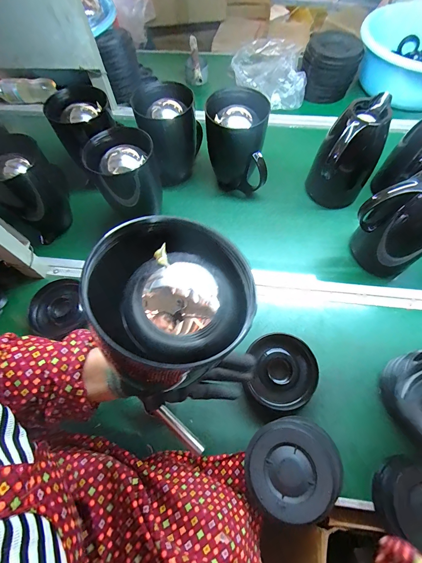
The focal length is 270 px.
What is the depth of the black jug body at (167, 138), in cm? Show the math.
Opposite edges: (155, 82), (186, 181)
Real size ~ 24.1 cm
Apparent size = sqrt((186 - 155)**2 + (181 - 82)**2) = 104 px
Depth = focal length * real size / apparent size = 270 * 24.1 / 104 = 62.6 cm
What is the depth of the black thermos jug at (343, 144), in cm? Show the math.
Opposite edges: (382, 92), (324, 208)
Real size ~ 27.9 cm
Apparent size = sqrt((382 - 324)**2 + (208 - 92)**2) = 130 px
Depth = focal length * real size / apparent size = 270 * 27.9 / 130 = 57.9 cm
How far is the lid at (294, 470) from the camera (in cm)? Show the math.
Opposite edges: (293, 416), (293, 525)
Real size ~ 15.2 cm
Apparent size = 525 - 416 = 109 px
Depth = focal length * real size / apparent size = 270 * 15.2 / 109 = 37.7 cm
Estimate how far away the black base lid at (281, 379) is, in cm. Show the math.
Opposite edges: (281, 333), (281, 415)
Real size ~ 14.0 cm
Apparent size = 415 - 333 = 82 px
Depth = focal length * real size / apparent size = 270 * 14.0 / 82 = 46.1 cm
